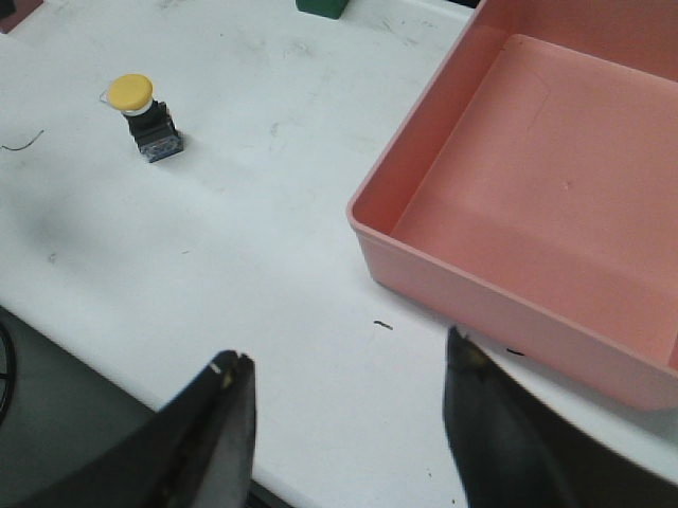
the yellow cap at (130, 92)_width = 3.8 centimetres
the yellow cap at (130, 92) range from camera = 42.8 centimetres
